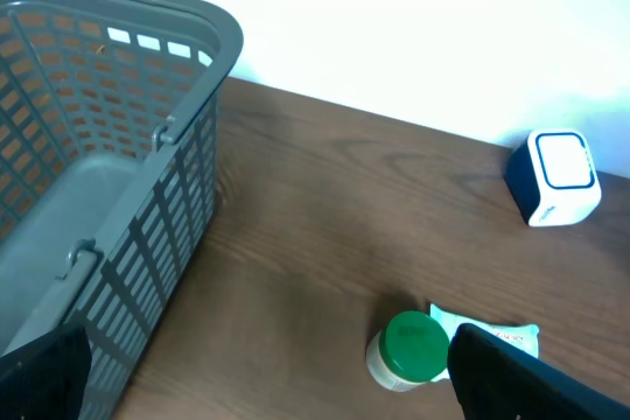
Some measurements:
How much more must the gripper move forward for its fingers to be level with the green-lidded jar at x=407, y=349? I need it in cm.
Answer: About 20.4 cm.
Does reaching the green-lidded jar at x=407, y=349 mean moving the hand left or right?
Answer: Right.
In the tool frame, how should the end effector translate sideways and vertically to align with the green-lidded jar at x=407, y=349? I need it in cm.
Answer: Right: 14.0 cm, down: 21.6 cm.
